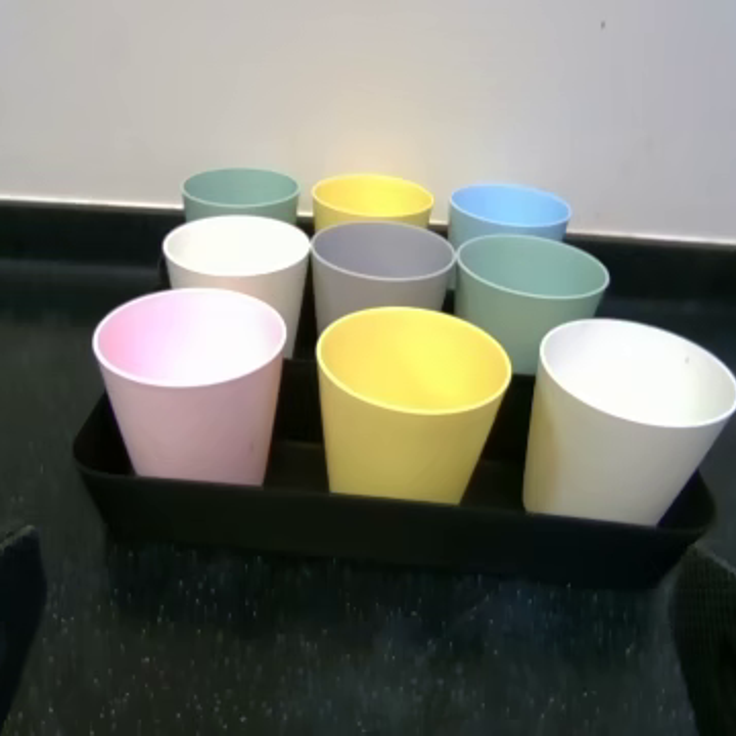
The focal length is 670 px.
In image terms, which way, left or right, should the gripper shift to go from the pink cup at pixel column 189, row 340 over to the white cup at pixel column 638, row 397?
right
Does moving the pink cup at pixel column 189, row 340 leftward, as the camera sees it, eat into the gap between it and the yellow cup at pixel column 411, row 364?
no
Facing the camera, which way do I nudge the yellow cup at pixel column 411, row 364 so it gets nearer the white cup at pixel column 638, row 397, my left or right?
left
